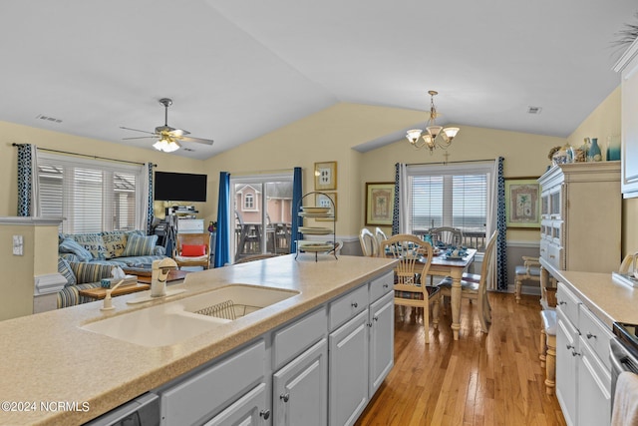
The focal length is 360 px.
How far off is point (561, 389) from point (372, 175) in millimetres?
4983

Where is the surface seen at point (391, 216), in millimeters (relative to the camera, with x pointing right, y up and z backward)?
(1329, -73, -6707)

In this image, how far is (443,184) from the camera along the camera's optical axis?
6.45 m

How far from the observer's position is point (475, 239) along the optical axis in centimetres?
625

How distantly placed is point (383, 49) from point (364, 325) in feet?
8.41

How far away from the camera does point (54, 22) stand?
332 cm

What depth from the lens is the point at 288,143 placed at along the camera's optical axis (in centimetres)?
702

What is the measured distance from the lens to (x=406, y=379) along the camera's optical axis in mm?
2756

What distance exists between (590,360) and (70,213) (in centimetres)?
681

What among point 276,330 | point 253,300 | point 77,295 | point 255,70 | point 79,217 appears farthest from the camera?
point 79,217

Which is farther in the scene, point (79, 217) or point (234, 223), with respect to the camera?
point (234, 223)

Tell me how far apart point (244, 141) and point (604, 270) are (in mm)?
6135

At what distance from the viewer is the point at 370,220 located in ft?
22.6

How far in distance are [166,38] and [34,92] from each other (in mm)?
1981

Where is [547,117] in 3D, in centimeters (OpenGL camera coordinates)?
(282, 118, -449)

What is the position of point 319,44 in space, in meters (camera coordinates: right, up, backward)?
(0.01, 1.72, -3.72)

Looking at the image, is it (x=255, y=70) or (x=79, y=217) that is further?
(x=79, y=217)

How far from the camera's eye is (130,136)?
245 inches

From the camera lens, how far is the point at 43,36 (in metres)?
3.47

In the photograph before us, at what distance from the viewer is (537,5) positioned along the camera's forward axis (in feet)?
7.07

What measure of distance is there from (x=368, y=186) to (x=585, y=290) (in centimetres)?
516

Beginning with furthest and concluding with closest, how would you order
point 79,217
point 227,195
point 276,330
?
point 227,195 → point 79,217 → point 276,330
